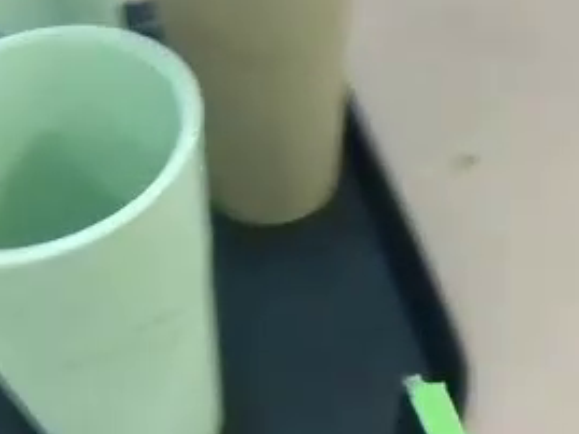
How far from the spot at (382, 364) is the spot at (418, 37) (centimeters)? 23
In this picture, how far from the camera is the spot at (549, 239) (centimeters)? 36
Depth reading at the spot at (130, 314) (centimeters)? 19
depth of the spot at (209, 226)
Use centimeters. 37
Assess if the spot at (455, 252) is at a larger distance from the camera than the spot at (418, 37). Answer yes or no. No
how much behind the spot at (382, 364) is the spot at (556, 41)
Use centimeters. 15
Give an estimate of the distance between the spot at (549, 239) and the spot at (209, 226). Use centimeters. 16
Distance between the spot at (130, 314) and the spot at (556, 41) please
Use centimeters. 37
